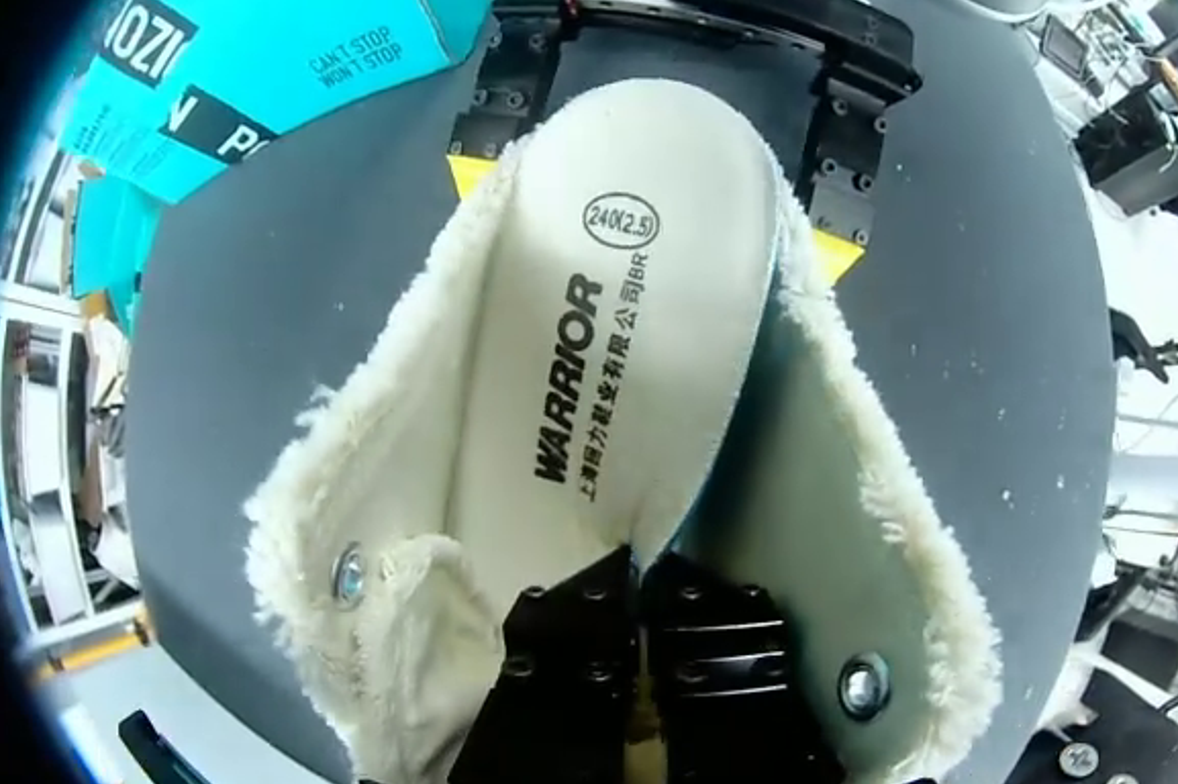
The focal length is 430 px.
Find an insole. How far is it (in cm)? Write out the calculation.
Pixel: (631, 266)
Endpoints: (479, 320), (740, 386)
Size in the image = sqrt((740 - 479)**2 + (386 - 320)**2) = 269 px
Real size ~ 5.9 cm
Distance = focal length * real size / size in the image = 430 * 5.9 / 269 = 9.4 cm
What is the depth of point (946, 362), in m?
0.127
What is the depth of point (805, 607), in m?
0.071
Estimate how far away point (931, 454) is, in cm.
12.5
